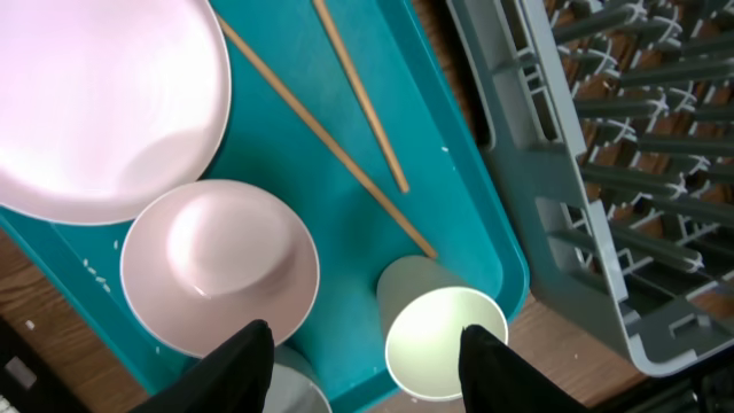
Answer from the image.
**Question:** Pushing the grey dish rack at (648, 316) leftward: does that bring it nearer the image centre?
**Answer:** yes

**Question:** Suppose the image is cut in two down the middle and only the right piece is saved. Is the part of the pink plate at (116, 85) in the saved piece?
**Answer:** no

